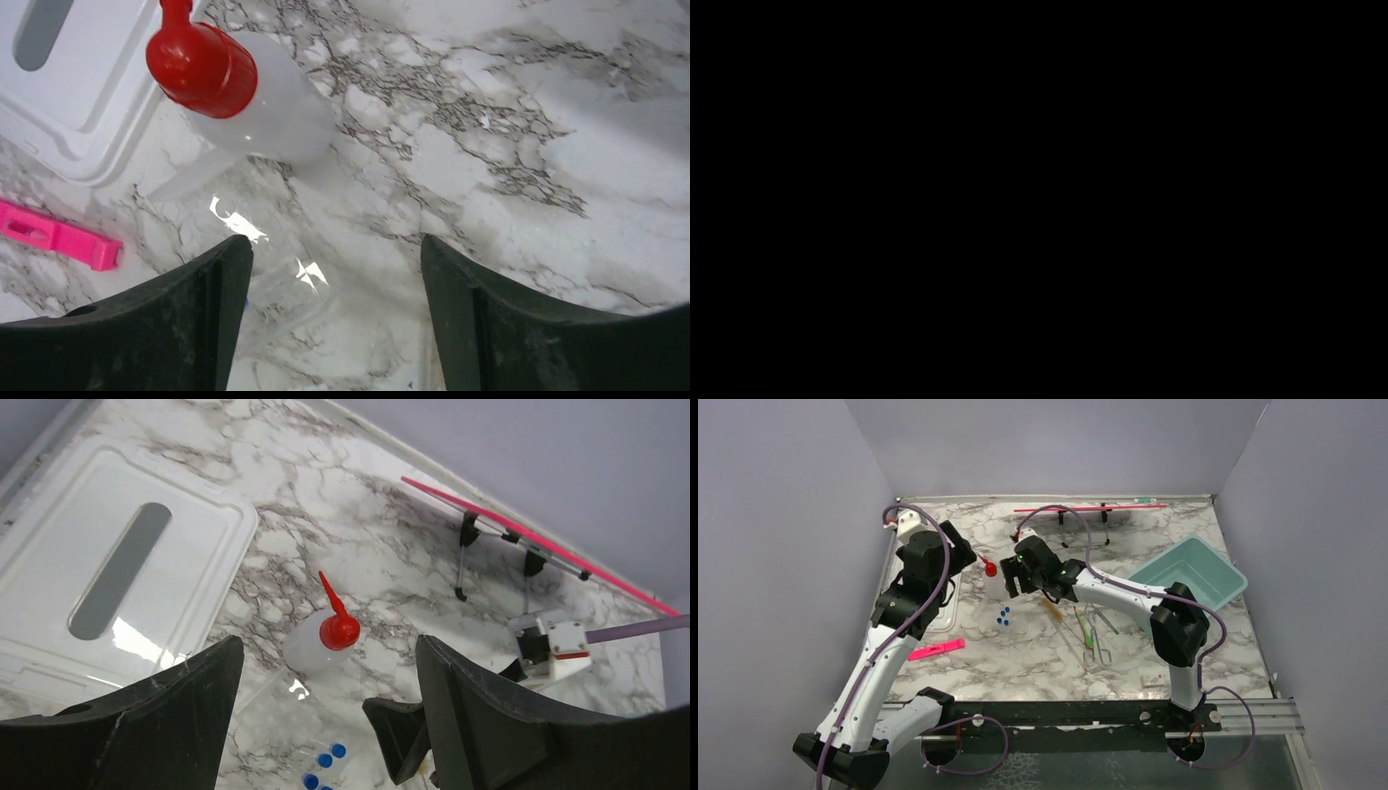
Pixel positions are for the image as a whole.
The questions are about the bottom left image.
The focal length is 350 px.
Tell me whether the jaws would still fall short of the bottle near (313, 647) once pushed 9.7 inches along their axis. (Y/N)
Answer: N.
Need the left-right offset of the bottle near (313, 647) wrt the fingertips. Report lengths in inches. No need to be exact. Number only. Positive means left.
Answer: 1
